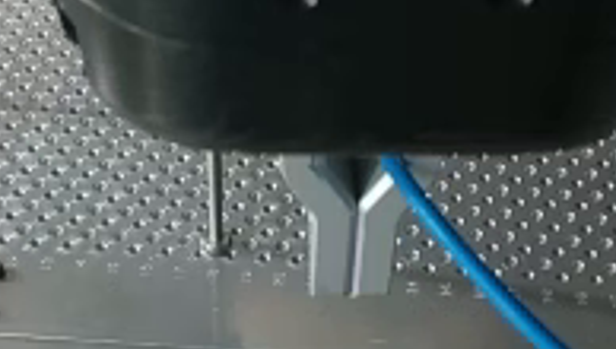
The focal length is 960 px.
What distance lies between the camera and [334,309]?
22.00 inches

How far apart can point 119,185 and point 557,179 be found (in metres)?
0.287

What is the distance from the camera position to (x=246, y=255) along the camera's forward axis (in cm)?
58.4

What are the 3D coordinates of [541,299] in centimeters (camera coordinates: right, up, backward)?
(13.8, -7.4, -57.2)

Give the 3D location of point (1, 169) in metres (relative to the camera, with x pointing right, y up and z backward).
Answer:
(-0.199, 0.003, -0.623)

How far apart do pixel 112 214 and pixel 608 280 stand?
306mm

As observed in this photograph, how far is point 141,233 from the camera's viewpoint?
592 mm

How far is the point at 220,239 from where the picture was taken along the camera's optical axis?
582 mm

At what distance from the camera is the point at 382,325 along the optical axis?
0.553 metres

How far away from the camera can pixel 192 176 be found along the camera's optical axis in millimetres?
629

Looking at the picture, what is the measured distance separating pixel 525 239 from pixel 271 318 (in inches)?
6.72

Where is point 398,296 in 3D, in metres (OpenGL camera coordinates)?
(0.053, -0.072, -0.568)

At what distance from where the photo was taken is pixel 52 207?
603 millimetres

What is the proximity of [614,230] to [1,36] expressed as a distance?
0.455 metres

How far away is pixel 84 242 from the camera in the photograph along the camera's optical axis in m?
0.584

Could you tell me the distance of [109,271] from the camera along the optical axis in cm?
57.0

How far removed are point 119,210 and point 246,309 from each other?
0.363 ft

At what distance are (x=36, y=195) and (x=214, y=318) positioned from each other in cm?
15.1
